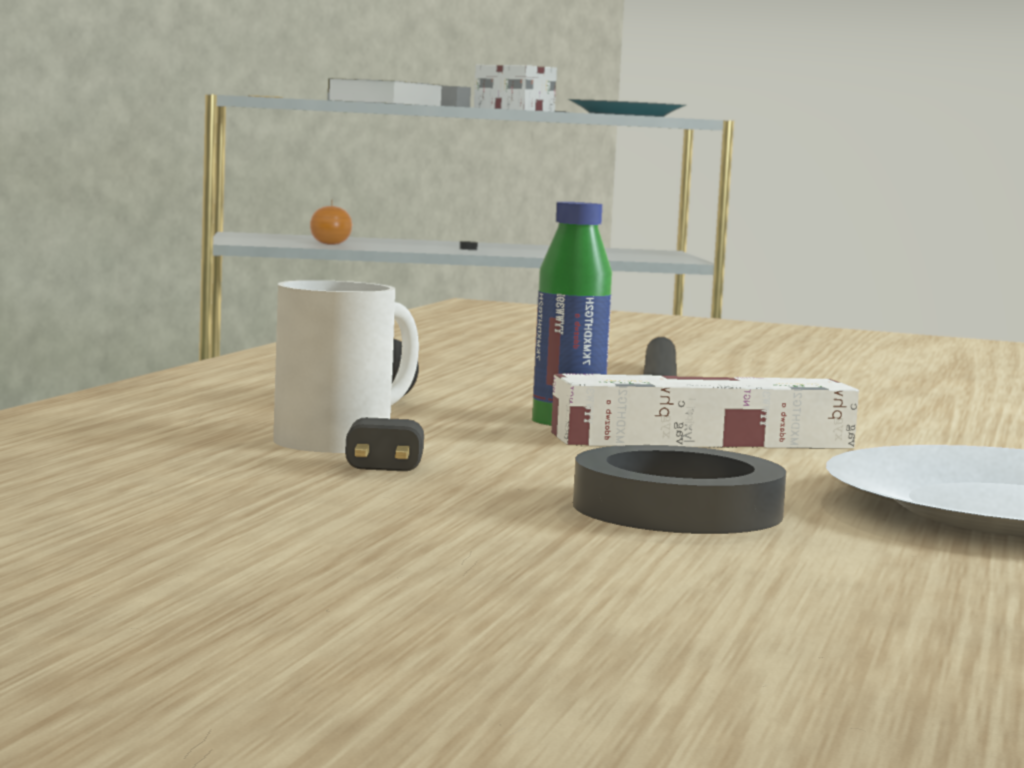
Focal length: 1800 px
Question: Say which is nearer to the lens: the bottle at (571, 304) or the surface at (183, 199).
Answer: The bottle at (571, 304)

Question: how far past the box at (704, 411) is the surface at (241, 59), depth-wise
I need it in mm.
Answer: About 4080 millimetres

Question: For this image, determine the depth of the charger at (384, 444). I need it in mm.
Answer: About 987 millimetres

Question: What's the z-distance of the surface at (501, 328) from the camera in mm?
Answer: About 1701 millimetres

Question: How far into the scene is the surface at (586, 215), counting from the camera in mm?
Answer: About 1151 millimetres

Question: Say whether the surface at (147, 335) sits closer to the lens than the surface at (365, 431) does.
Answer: No

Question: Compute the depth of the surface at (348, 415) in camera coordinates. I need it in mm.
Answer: About 1035 millimetres

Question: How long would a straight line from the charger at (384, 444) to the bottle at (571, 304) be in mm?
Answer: About 213 millimetres

